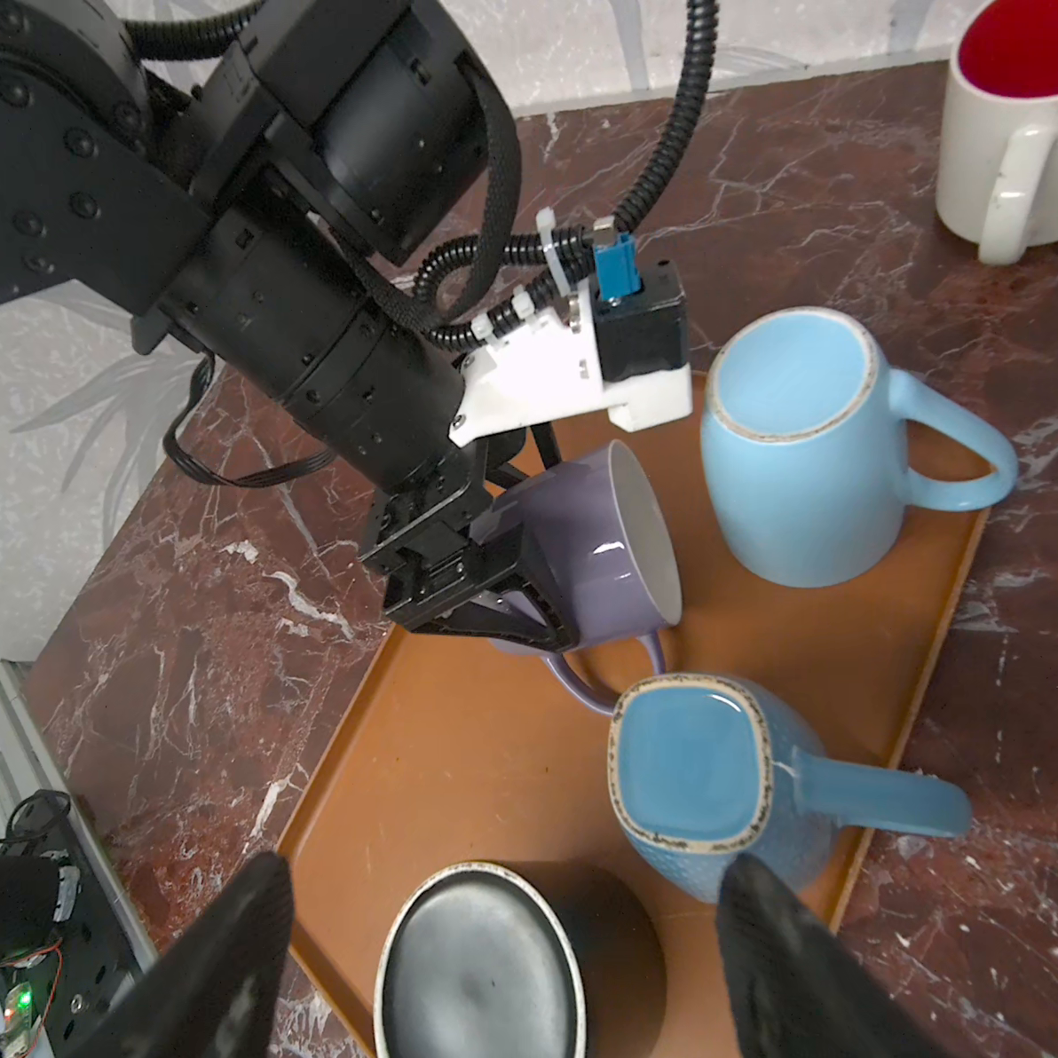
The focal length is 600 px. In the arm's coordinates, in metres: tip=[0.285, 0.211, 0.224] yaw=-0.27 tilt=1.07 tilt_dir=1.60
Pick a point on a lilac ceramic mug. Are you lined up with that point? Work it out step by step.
Lilac ceramic mug: pixel (591, 516)
Where the gripper would land if lowered straight down: (680, 892)
Error right in the picture ~ -0.015 m
Error up in the picture ~ 0.132 m
Picture right, in the arm's axes = (cos(yaw), sin(yaw)) = (cos(-0.27), sin(-0.27)) = (0.964, -0.267)
Picture up, in the arm's axes = (-sin(yaw), cos(yaw)) = (0.267, 0.964)
Move = error right * picture right + error up * picture up = -0.015 * (0.964, -0.267) + 0.132 * (0.267, 0.964) = (0.021, 0.131) m
Goal = tip + move = (0.285, 0.211) + (0.021, 0.131) = (0.306, 0.342) m
Length of the move = sqrt(0.021**2 + 0.131**2) = 0.133 m
Lined up (within 0.02 m)? 0.133 >= 0.02, so no
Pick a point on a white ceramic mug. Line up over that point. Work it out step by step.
White ceramic mug: pixel (1053, 186)
Where the gripper would land if lowered straight down: (680, 892)
Error right in the picture ~ 0.200 m
Error up in the picture ~ 0.258 m
Picture right, in the arm's axes = (cos(yaw), sin(yaw)) = (cos(-0.27), sin(-0.27)) = (0.964, -0.267)
Picture up, in the arm's axes = (-sin(yaw), cos(yaw)) = (0.267, 0.964)
Move = error right * picture right + error up * picture up = 0.200 * (0.964, -0.267) + 0.258 * (0.267, 0.964) = (0.262, 0.195) m
Goal = tip + move = (0.285, 0.211) + (0.262, 0.195) = (0.547, 0.406) m
Length of the move = sqrt(0.262**2 + 0.195**2) = 0.327 m
Already lined up (within 0.02 m)? 0.327 >= 0.02, so no
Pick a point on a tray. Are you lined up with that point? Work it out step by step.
Tray: pixel (461, 770)
Where the gripper would land if lowered straight down: (680, 892)
Error right in the picture ~ -0.134 m
Error up in the picture ~ 0.060 m
Picture right, in the arm's axes = (cos(yaw), sin(yaw)) = (cos(-0.27), sin(-0.27)) = (0.964, -0.267)
Picture up, in the arm's axes = (-sin(yaw), cos(yaw)) = (0.267, 0.964)
Move = error right * picture right + error up * picture up = -0.134 * (0.964, -0.267) + 0.060 * (0.267, 0.964) = (-0.113, 0.094) m
Goal = tip + move = (0.285, 0.211) + (-0.113, 0.094) = (0.172, 0.305) m
Length of the move = sqrt((-0.113)**2 + 0.094**2) = 0.147 m
Lined up (within 0.02 m)? 0.147 >= 0.02, so no
